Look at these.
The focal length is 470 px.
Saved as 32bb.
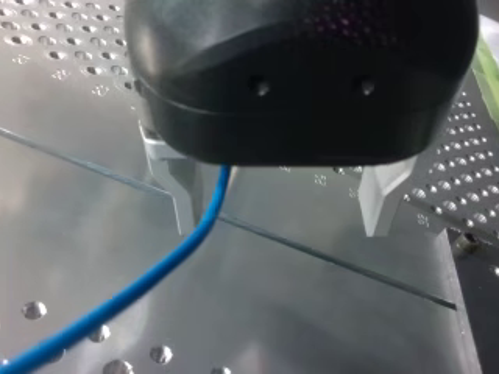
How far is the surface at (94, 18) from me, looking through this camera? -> It's roughly 29.2cm from the lens.
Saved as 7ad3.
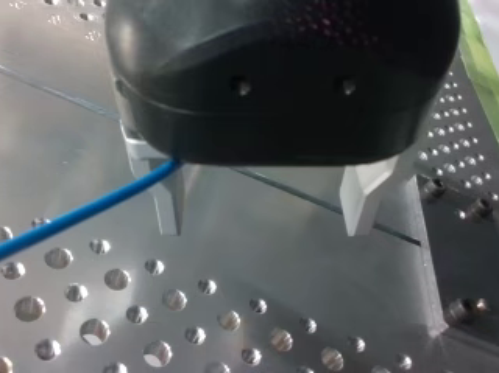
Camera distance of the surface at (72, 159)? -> About 18.4cm from the camera.
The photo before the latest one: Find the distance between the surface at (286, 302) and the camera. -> Close to 17.9cm.
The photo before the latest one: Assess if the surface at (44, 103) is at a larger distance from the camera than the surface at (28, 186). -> Yes.
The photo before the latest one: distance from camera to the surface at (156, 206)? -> It's about 19.3cm away.
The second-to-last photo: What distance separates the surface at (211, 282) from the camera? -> It's about 17.4cm away.
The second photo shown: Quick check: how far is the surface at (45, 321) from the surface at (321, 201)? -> approx 13.6cm
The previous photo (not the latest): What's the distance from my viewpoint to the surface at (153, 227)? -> The camera is 18.3cm from the surface at (153, 227).
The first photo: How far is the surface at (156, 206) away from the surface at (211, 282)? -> Roughly 4.1cm in a straight line.
